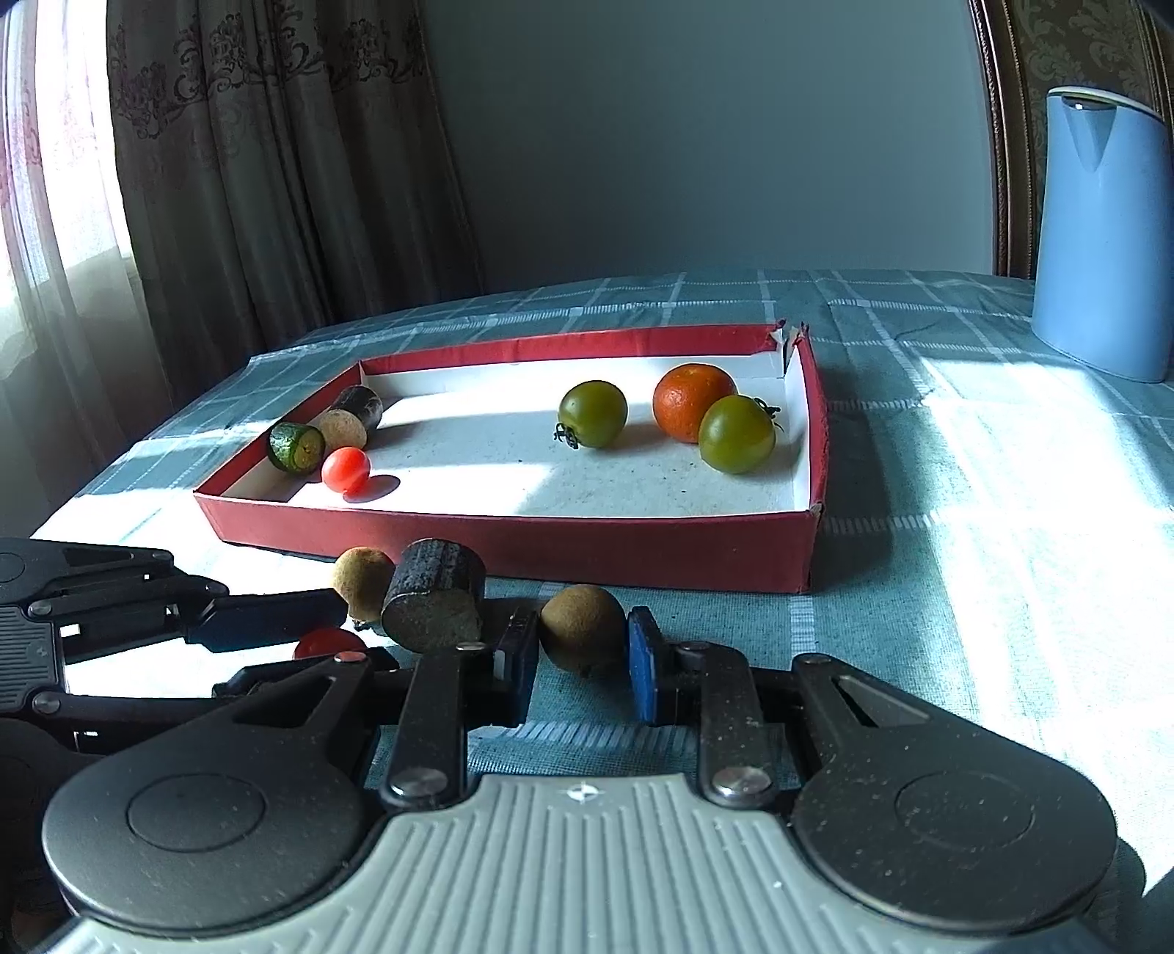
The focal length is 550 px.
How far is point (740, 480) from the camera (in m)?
0.24
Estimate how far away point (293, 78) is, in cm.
77.3
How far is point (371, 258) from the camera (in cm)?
106.1
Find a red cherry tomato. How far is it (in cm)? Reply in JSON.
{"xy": [348, 468], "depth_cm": 28.3}
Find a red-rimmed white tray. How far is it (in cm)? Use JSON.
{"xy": [470, 465], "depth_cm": 29.8}
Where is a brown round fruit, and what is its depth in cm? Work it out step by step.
Location: (585, 624)
Endpoints: (583, 585), (583, 675)
Span in the image = 675 - 585 = 90 px
Real span: about 2.4 cm
Distance from the camera = focal length * real span / span in the image = 550 * 2.4 / 90 = 14.7 cm
